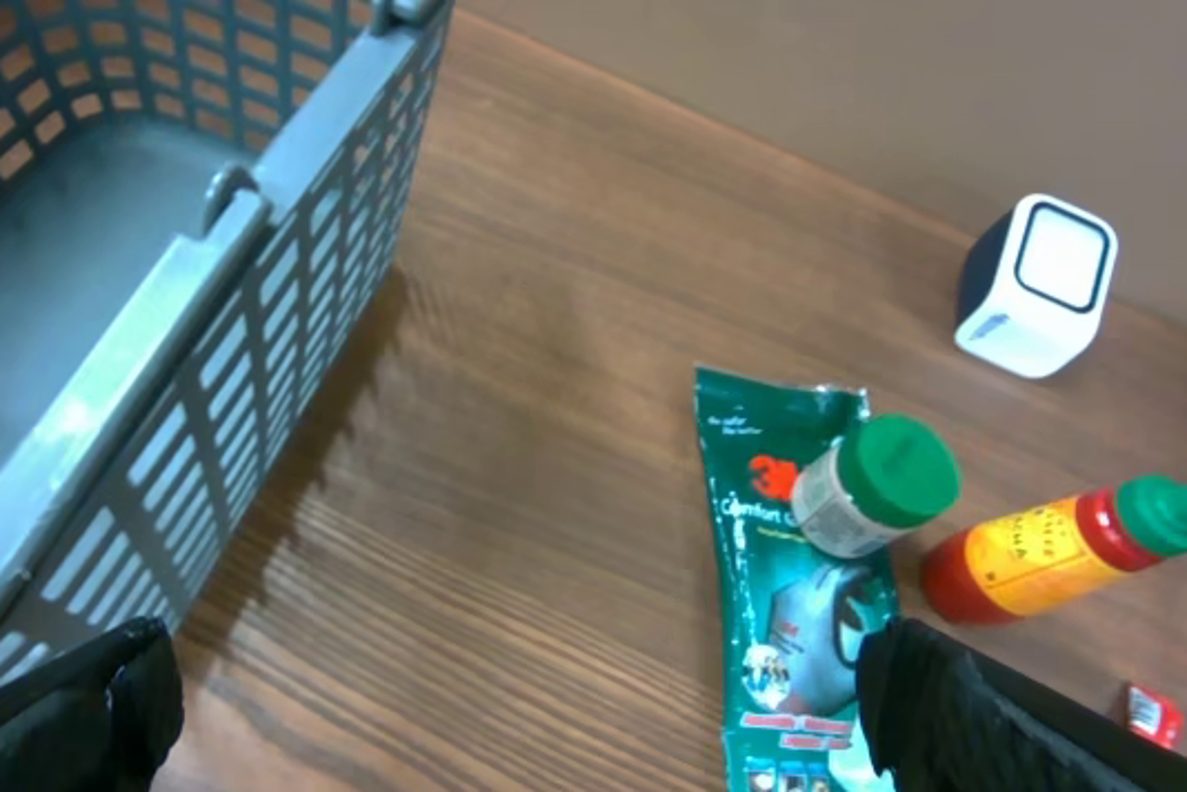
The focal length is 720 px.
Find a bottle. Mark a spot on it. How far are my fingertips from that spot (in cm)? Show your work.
Where the fingertips would meet: pixel (522, 657), depth ≈ 9.5 cm
Bottle: pixel (1028, 559), depth ≈ 41.2 cm
Ahead = object depth - fingertip depth = 41.2 - 9.5 = 31.7 cm
Right of the fingertips ≈ 28.8 cm
Down from the fingertips ≈ 5.7 cm
Straight-line distance = √(ahead² + right² + down²) = √(31.7² + 28.8² + 5.7²) = 43.2 cm
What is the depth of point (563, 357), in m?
0.520
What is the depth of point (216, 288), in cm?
17.4
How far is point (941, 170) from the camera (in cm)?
65.6
